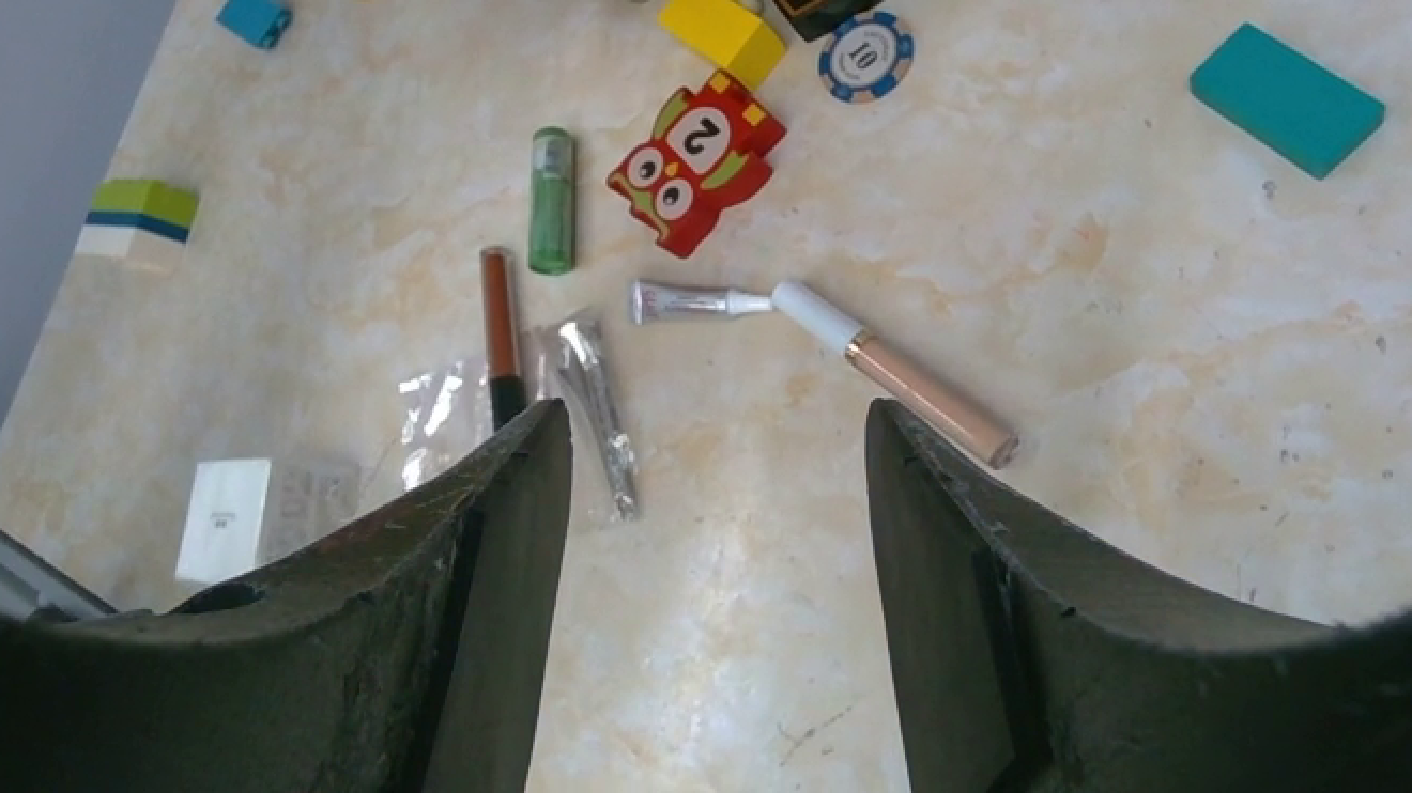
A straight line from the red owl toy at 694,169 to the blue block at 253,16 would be 37.3 cm long.
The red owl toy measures 6.6 cm across.
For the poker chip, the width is 3.9 cm.
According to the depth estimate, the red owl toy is 37.8 cm from the camera.
